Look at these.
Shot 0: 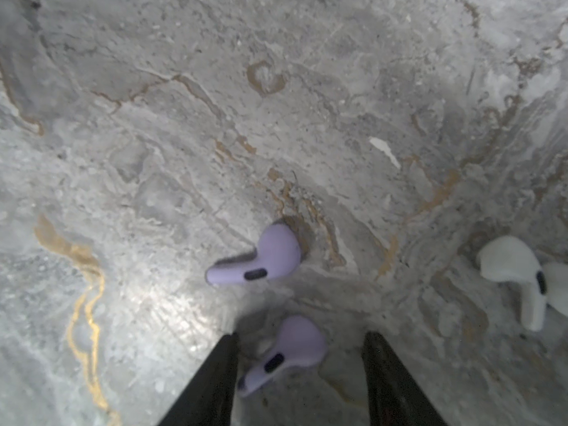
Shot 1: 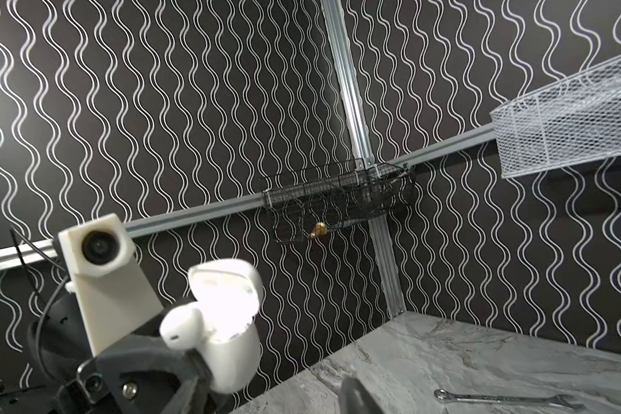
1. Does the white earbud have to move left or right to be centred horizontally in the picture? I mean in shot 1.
right
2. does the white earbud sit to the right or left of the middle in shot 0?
right
